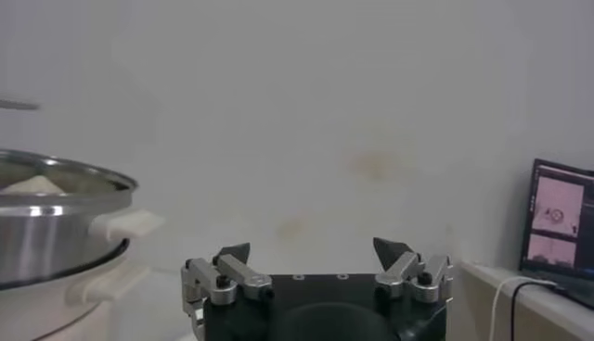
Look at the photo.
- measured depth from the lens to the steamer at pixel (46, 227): 24 cm.
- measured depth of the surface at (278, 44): 66 cm.
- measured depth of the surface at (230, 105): 66 cm.
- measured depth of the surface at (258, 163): 67 cm.
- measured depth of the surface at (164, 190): 66 cm.
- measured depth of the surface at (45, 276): 25 cm.
